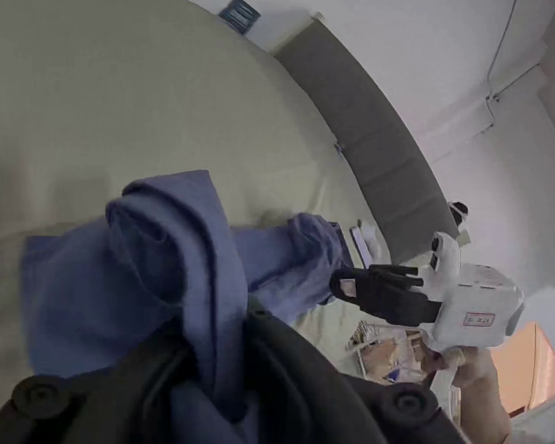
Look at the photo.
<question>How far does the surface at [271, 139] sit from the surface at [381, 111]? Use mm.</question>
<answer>The vector from the surface at [381, 111] to the surface at [271, 139] has a length of 582mm.</answer>
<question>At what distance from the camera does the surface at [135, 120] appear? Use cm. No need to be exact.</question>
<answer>Seen from the camera, the surface at [135, 120] lies at a depth of 24cm.</answer>
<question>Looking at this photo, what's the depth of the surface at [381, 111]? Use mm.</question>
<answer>The distance from the camera to the surface at [381, 111] is 851mm.</answer>
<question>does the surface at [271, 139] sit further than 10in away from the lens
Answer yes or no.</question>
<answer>yes</answer>
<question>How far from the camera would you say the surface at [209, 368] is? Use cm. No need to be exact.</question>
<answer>The distance between the lens and the surface at [209, 368] is 8cm.</answer>
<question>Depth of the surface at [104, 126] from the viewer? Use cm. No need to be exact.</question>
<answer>The distance between the lens and the surface at [104, 126] is 20cm.</answer>
